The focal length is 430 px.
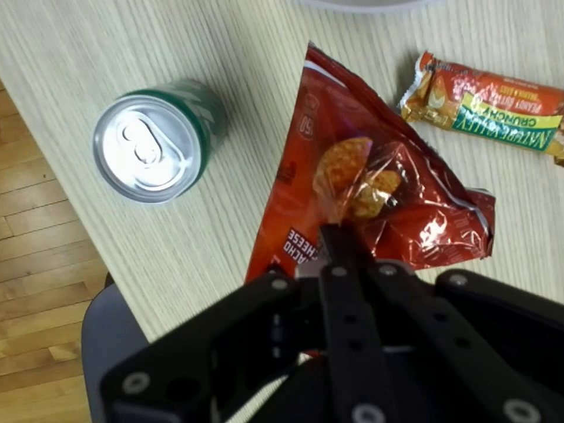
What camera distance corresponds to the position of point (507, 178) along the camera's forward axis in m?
0.33

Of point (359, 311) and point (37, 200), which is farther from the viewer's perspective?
point (37, 200)

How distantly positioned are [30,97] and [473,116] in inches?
11.92

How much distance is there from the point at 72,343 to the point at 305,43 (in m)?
1.24

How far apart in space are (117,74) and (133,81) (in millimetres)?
12

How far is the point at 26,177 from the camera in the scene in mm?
1054

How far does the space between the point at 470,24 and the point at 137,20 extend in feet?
0.72

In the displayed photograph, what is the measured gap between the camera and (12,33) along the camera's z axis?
10.99 inches

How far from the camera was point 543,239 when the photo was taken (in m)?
0.34

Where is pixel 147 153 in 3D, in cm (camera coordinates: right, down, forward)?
(-6.6, -2.9, 20.7)

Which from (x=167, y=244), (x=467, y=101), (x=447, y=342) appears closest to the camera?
(x=447, y=342)

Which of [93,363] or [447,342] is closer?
[447,342]

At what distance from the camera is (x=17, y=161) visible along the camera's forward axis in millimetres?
1039

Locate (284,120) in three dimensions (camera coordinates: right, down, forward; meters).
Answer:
(0.002, -0.065, 0.306)

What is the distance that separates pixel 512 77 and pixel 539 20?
0.04 m

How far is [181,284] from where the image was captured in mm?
352

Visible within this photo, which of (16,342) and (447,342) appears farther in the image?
(16,342)

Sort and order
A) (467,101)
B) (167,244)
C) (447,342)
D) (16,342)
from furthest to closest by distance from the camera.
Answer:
(16,342) > (167,244) > (467,101) > (447,342)

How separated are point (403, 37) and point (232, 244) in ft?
0.63

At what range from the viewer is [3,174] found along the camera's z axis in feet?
3.45

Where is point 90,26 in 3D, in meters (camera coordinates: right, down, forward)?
(-0.128, -0.124, 0.279)

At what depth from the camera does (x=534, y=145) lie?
291 millimetres

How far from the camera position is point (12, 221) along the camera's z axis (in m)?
1.09
